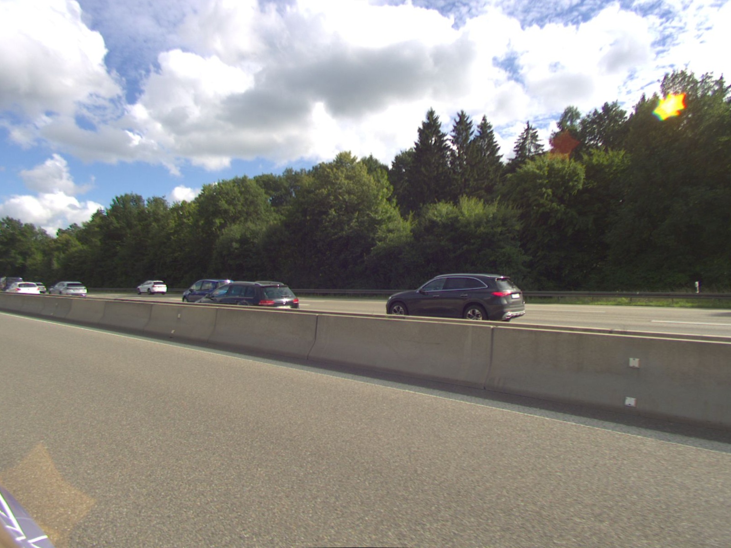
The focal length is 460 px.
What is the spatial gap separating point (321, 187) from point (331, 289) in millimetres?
10584

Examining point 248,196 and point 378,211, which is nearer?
point 378,211

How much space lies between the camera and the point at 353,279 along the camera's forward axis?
4693 cm

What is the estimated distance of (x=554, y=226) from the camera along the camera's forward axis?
46.1 meters

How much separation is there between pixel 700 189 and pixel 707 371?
125 feet

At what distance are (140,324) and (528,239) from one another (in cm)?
4030

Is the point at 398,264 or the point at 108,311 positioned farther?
the point at 398,264

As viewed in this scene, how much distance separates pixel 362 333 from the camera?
7.65 m

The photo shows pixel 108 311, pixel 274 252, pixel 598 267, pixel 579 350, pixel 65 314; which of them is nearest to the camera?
pixel 579 350

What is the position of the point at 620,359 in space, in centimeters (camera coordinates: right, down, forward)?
(284, 92, 510)

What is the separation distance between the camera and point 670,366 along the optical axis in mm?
4812

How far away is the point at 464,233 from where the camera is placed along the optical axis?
3871 centimetres

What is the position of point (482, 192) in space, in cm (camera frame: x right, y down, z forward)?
(1754, -1186, 6878)

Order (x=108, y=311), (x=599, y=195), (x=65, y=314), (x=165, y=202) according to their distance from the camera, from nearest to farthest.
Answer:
(x=108, y=311) < (x=65, y=314) < (x=599, y=195) < (x=165, y=202)

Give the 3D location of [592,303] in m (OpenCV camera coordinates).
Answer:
(13.47, 1.71, 27.12)

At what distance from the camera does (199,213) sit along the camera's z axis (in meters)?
63.5

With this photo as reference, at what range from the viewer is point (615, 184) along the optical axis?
46.0 metres

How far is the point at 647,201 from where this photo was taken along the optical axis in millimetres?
37645

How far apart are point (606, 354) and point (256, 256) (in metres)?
56.7

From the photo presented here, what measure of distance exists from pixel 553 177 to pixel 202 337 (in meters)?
42.7

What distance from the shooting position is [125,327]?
1354 cm

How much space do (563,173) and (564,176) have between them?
295 millimetres
